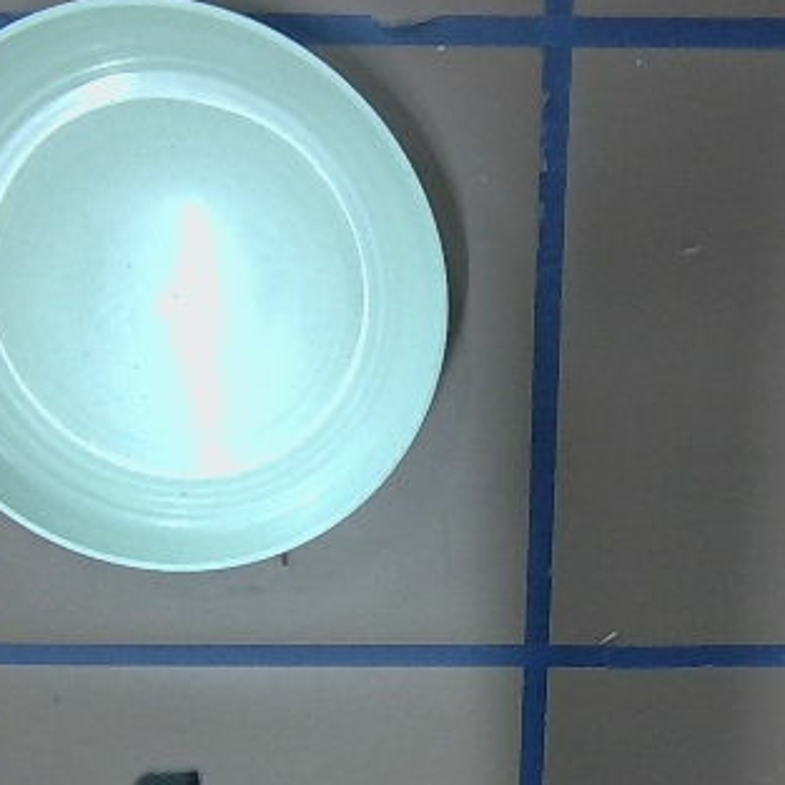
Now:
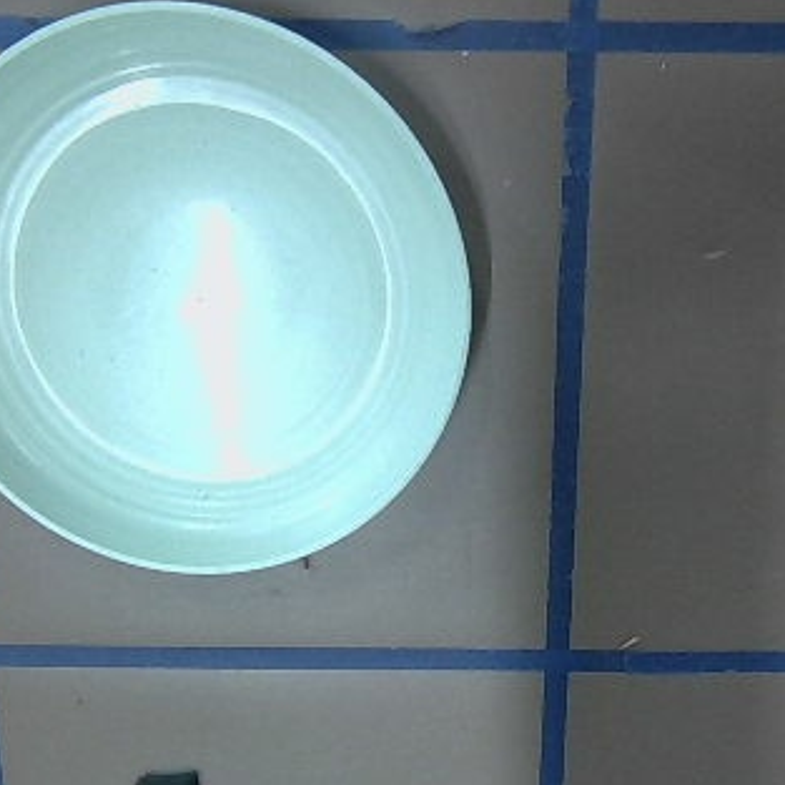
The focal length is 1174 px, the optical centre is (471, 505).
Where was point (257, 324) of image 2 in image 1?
[233, 321]
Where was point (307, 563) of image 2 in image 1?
[285, 559]
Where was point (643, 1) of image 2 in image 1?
out of view
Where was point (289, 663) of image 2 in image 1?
[268, 660]
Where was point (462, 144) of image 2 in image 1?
[439, 139]
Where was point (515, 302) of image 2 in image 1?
[492, 298]
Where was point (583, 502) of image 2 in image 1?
[561, 498]
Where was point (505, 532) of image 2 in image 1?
[484, 529]
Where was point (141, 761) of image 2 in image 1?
[123, 760]
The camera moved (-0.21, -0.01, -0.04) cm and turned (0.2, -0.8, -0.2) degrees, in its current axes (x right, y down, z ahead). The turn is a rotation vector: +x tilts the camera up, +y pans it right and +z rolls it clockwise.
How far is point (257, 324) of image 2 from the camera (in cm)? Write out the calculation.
In image 1: (233, 321)
Lens distortion: small
Corrected for the turn = (233, 321) rotated by (-0.2, 0.8, 0.2) degrees = (251, 325)
Disparity in x = 251 - 257 = -6 px, too small to triangulate
Estimated depth ~ 42.7 cm
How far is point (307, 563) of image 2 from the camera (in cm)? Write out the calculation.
In image 1: (285, 559)
Lens distortion: small
Corrected for the turn = (285, 559) rotated by (-0.2, 0.8, 0.2) degrees = (302, 562)
Disparity in x = 302 - 307 = -5 px, too small to triangulate
Estimated depth ~ 46.4 cm
